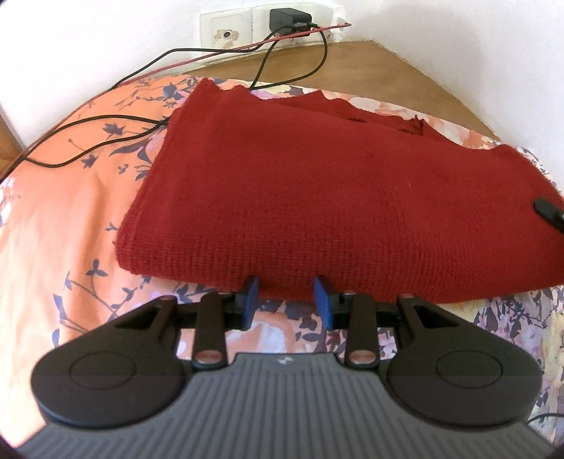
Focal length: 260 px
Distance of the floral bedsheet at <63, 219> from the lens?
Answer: Roughly 7.9 in.
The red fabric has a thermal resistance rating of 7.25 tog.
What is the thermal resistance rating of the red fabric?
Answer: 7.25 tog
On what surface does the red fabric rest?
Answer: The red fabric rests on a surface covered by a patterned sheet.
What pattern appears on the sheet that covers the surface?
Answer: The sheet bears a floral pattern with leafy sprigs.
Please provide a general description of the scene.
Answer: A large piece of dark red fabric is spread in front of a white wall on which an electrical outlet is mounted. Several cables run across the upper part of the view, and a dark gripper is visible along the lower edge.
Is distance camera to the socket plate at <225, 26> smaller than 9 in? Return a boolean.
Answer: False
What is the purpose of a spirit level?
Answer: A spirit level is used to determine whether a surface is perfectly horizontal or vertical.
